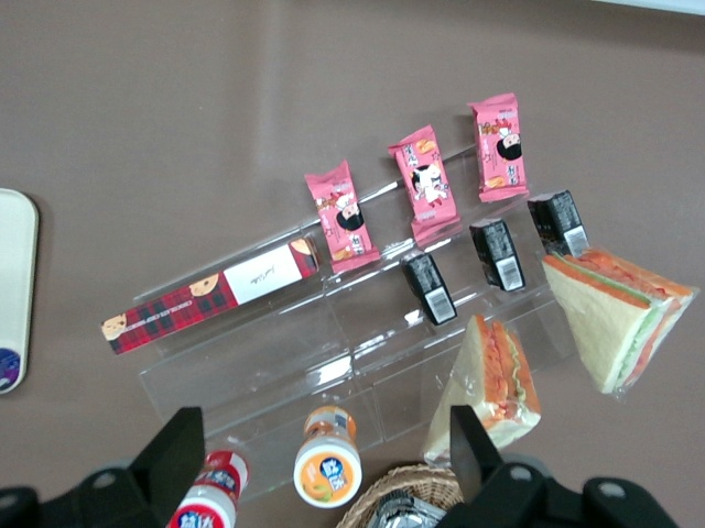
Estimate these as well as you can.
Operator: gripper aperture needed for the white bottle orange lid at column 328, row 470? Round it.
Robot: 0.05 metres
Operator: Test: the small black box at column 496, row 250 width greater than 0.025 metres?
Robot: Yes
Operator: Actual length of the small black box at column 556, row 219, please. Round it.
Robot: 0.06 metres
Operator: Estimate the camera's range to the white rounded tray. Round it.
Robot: 0.54 metres
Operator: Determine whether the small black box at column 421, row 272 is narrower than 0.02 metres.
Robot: No
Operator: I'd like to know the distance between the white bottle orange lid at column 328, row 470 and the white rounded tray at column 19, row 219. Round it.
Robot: 0.51 metres
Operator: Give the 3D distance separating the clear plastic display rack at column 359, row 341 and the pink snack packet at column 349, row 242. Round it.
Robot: 0.15 metres
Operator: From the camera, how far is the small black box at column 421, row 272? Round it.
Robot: 0.42 metres
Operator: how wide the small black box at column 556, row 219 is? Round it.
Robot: 0.04 metres
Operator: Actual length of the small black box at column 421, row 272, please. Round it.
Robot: 0.07 metres
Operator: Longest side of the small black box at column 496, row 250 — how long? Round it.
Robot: 0.08 metres
